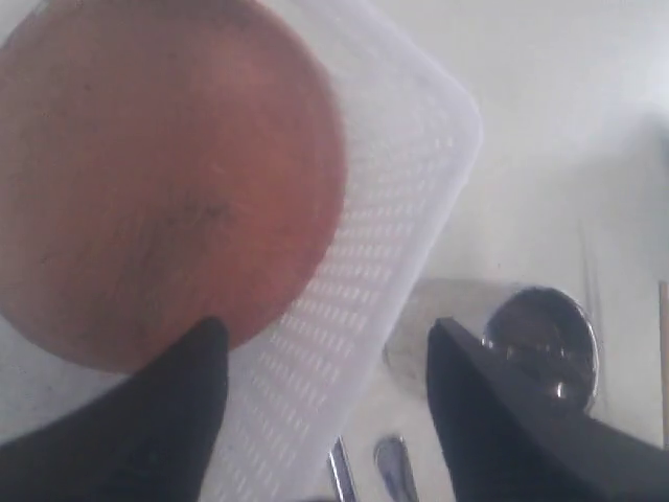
[INFO] relative depth the point at (337, 83) wrt the point at (234, 116): 0.06 meters
[INFO] relative depth the point at (666, 437) wrt the point at (61, 141): 0.19 meters
[INFO] relative depth the point at (281, 182) wrt the point at (396, 282): 0.03 meters
[INFO] Euclidean distance the point at (61, 141) to the point at (666, 437): 0.41 meters
[INFO] line length the point at (234, 116) to the point at (270, 307): 0.08 meters
[INFO] the point at (270, 307) depth value: 0.23 meters
